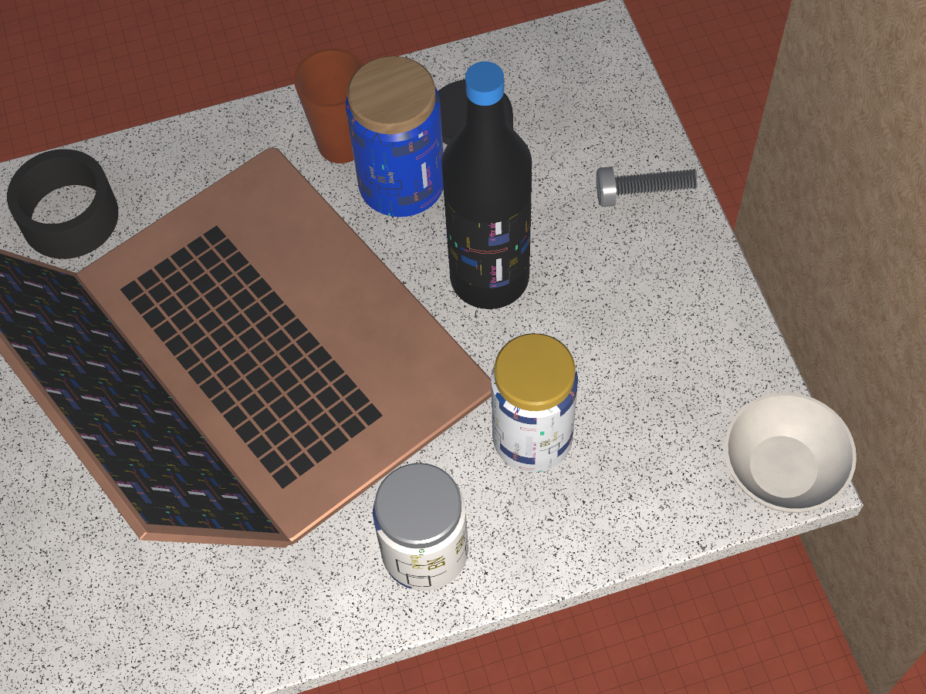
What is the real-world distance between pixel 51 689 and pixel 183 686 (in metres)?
0.11

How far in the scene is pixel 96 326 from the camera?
1.33m

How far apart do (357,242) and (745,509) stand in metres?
0.44

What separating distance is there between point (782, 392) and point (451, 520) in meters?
0.36

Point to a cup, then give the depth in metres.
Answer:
(327, 87), 1.443 metres

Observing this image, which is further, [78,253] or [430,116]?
[78,253]

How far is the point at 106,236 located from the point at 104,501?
0.904 feet

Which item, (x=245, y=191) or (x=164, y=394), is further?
(x=245, y=191)

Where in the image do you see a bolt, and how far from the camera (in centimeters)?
[640, 183], 142.0 centimeters

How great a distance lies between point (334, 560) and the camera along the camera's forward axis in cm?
127.9

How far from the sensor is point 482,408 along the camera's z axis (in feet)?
4.41

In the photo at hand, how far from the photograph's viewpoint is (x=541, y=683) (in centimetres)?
213.4

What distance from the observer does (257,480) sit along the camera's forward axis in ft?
4.28

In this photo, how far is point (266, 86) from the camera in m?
2.65

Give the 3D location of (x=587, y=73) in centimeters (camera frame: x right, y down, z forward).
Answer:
(12.8, -28.0, 151.5)

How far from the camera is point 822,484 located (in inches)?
50.73

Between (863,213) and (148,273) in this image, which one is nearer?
(148,273)

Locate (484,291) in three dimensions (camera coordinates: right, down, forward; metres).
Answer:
(0.020, -0.051, 1.360)

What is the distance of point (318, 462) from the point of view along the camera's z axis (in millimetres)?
1308
